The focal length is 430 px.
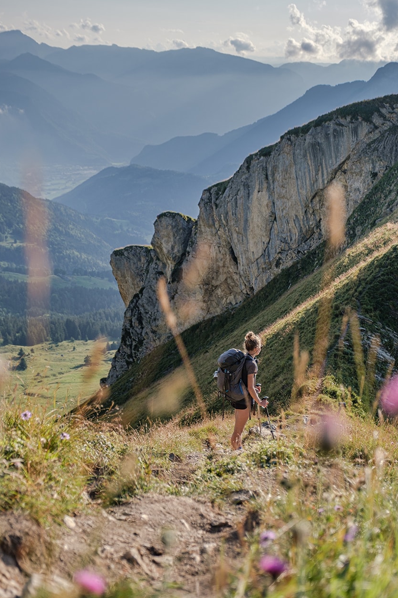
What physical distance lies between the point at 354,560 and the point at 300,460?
3505mm

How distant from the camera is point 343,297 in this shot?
18.7 meters

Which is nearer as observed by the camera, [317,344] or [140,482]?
[140,482]

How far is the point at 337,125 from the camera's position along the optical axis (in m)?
49.8

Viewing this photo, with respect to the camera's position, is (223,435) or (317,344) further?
(317,344)

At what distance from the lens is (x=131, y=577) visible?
9.92 ft

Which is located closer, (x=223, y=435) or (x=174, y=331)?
(x=223, y=435)

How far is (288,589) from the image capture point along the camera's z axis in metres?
2.24

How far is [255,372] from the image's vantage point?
337 inches

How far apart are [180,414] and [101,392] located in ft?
55.0

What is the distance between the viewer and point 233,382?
868 cm

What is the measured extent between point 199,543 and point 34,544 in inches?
59.3

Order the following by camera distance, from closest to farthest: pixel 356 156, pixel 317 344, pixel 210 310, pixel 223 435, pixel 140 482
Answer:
pixel 140 482, pixel 223 435, pixel 317 344, pixel 356 156, pixel 210 310

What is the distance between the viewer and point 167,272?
69.9 metres

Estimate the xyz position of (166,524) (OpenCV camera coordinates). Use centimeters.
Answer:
(-33, 233, 438)

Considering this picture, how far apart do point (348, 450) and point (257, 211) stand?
5260cm

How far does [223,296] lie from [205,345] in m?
11.1

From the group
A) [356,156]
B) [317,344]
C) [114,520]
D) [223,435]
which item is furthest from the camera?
[356,156]

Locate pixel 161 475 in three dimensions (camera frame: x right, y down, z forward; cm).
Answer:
(-53, 252, 605)

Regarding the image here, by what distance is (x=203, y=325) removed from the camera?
207 feet

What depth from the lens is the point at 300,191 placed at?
52.7m

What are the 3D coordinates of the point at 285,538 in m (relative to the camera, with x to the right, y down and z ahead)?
(0.63, 1.74, 3.08)

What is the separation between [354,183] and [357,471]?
47.4m
